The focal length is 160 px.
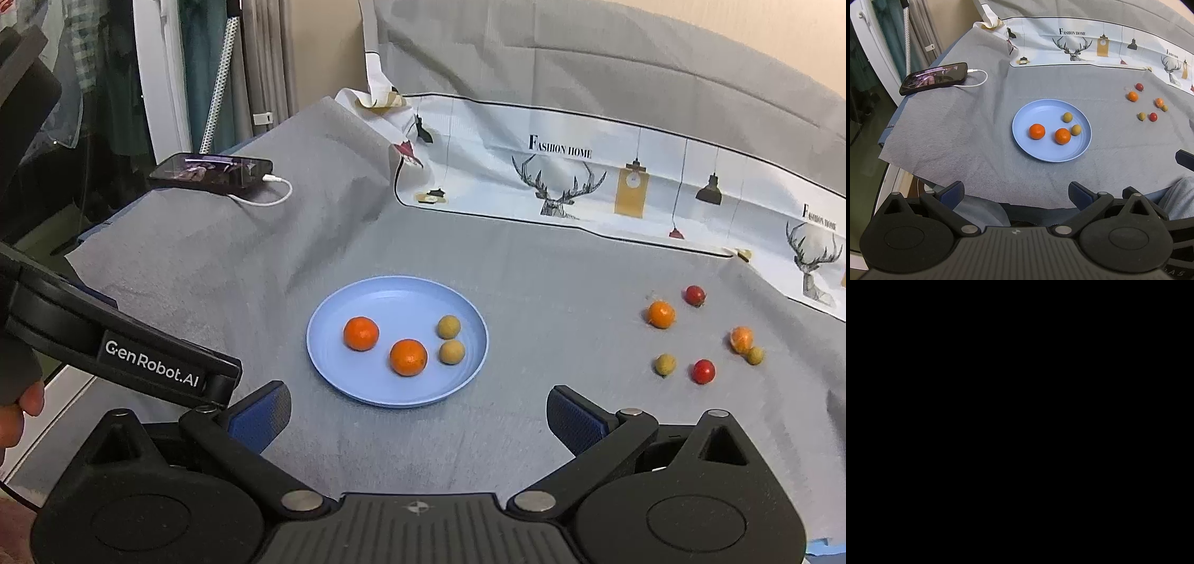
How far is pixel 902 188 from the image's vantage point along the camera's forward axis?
82.8cm

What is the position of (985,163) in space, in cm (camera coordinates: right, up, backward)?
(-6.1, -3.5, -29.1)

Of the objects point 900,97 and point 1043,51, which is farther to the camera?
point 900,97

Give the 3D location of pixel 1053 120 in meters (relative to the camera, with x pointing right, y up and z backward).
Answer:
(0.096, 0.063, -0.418)

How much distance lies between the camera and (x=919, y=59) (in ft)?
2.21

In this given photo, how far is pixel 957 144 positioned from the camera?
0.26m

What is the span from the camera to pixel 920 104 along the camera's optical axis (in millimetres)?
260

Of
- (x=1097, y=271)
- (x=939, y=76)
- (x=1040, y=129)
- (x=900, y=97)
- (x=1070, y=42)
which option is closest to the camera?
(x=1097, y=271)

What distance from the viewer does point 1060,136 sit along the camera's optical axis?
0.36 metres

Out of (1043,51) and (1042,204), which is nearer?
(1042,204)

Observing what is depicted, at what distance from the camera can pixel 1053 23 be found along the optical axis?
1.754ft

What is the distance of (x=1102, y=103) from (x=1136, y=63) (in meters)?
0.44

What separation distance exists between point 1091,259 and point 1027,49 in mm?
755

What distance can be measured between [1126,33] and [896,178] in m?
1.55

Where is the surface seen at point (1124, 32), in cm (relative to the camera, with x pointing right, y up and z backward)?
(49.8, 52.2, -48.0)

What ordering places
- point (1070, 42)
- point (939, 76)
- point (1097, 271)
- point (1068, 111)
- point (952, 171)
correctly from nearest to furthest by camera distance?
point (1097, 271)
point (952, 171)
point (939, 76)
point (1068, 111)
point (1070, 42)

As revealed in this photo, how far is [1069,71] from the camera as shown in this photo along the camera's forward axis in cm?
55.5

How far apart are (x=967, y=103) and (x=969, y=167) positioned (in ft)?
0.43

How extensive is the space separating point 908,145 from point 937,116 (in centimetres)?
7.4

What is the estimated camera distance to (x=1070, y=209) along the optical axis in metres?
0.30

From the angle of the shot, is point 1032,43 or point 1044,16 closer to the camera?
point 1044,16

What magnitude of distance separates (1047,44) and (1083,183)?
61.0 centimetres

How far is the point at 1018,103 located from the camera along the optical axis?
0.46 metres
